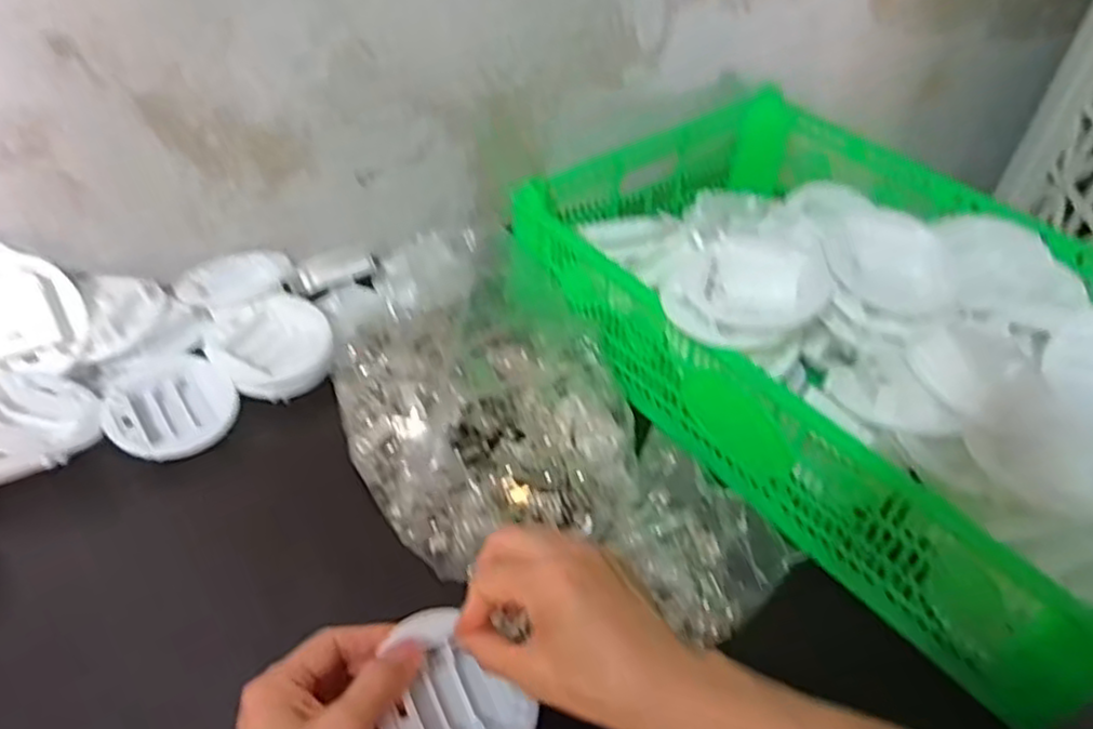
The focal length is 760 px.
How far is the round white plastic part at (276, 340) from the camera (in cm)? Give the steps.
Edge pixels: (202, 346), (334, 346)
Physical size ~ 10.0 cm
Size in pixels = 334 - 202 = 132 px
Distance = focal length * physical size / size in pixels = 760 * 10.0 / 132 = 57.6 cm
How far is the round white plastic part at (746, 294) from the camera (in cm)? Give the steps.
Edge pixels: (659, 293), (832, 293)
Physical size ~ 11.0 cm
Size in pixels = 832 - 659 = 173 px
Distance = focal length * physical size / size in pixels = 760 * 11.0 / 173 = 48.3 cm
